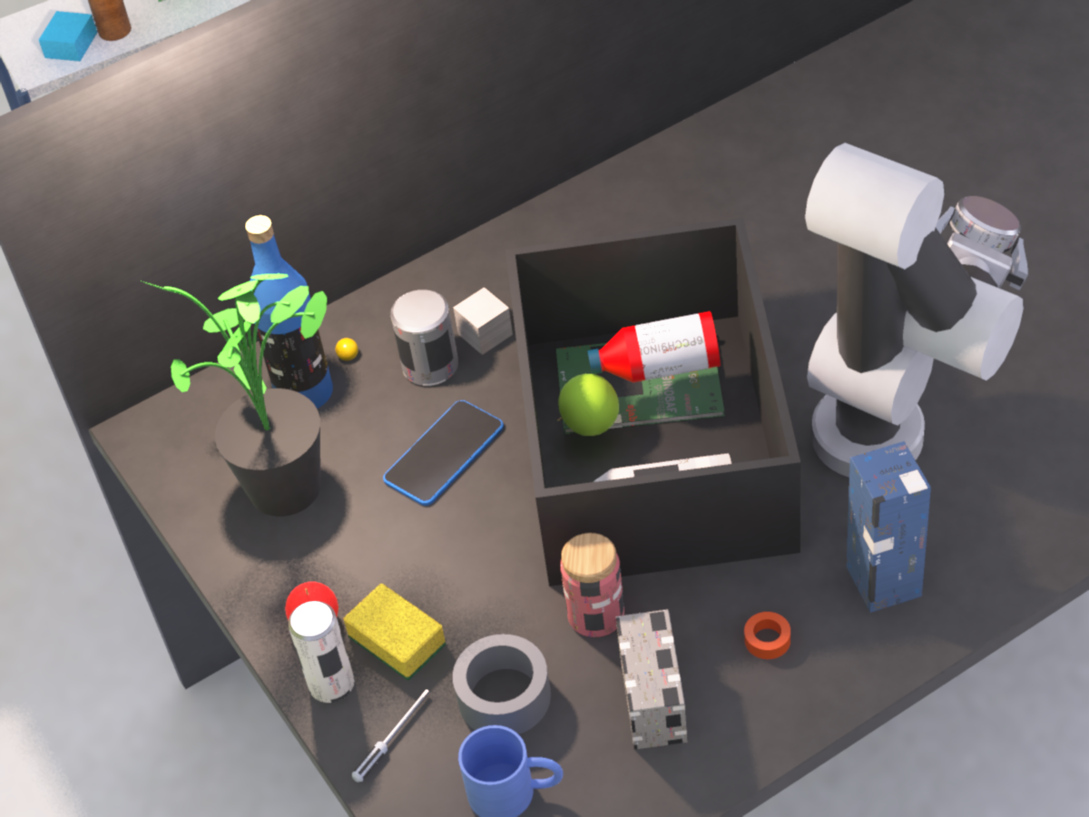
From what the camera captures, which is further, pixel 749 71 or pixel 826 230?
pixel 749 71

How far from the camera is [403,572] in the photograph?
2.44 m

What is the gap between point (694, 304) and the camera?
2.63 metres

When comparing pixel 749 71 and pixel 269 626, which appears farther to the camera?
pixel 749 71

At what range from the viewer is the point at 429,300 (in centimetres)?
257.8

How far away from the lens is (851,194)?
2.16 metres

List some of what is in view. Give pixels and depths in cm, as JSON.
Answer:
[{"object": "box", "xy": [652, 679], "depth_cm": 221.2}]

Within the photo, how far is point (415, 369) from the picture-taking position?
2606 millimetres

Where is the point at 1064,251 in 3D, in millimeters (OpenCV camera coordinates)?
(687, -207, 2682)

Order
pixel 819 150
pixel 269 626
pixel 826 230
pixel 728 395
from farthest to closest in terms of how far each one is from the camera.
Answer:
pixel 819 150 > pixel 728 395 > pixel 269 626 > pixel 826 230

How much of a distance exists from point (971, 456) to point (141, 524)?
3.740 feet

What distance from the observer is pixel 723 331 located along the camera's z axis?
8.665 feet

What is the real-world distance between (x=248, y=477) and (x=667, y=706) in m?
0.60

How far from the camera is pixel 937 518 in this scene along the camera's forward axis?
2417mm

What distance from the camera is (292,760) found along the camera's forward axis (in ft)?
9.87

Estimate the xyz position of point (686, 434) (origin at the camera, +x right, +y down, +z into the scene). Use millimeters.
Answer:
(177, 32, 2534)

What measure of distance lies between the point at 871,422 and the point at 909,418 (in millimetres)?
78

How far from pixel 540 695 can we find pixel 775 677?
268 mm
